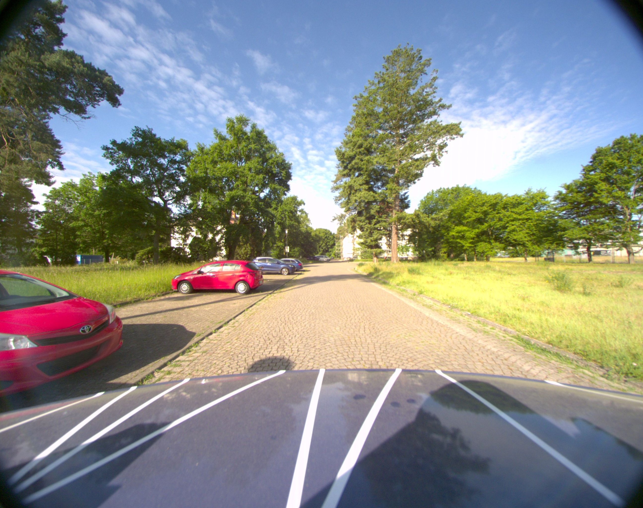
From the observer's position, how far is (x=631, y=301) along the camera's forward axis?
7293 mm

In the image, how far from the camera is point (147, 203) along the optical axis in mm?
25051

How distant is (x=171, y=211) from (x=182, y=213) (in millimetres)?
8060

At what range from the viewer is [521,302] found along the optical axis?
699 cm

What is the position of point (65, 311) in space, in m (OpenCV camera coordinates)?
(-3.90, 0.83, 3.42)

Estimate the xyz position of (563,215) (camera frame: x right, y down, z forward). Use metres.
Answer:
(26.49, -4.48, 24.80)

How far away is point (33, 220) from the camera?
117 ft

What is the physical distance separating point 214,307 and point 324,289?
16.4 feet

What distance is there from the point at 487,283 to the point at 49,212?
5884cm

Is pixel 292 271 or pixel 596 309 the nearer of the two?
pixel 596 309

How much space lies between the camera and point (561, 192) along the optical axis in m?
23.7

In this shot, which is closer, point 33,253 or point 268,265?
point 268,265

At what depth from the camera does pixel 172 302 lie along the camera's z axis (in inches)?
348

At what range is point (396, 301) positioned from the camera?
8.21 meters

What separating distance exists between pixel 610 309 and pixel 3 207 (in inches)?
1190

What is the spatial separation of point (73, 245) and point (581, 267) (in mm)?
67626

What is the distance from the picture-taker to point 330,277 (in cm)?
1744

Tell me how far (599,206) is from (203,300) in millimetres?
35815

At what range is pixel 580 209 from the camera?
2237cm

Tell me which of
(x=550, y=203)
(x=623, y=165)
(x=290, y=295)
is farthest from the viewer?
(x=550, y=203)

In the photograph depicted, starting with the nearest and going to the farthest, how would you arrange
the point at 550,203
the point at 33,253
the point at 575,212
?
the point at 575,212
the point at 550,203
the point at 33,253

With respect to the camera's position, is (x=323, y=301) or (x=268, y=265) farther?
(x=268, y=265)

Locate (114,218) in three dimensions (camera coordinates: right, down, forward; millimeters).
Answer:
(-26248, -4758, 28481)
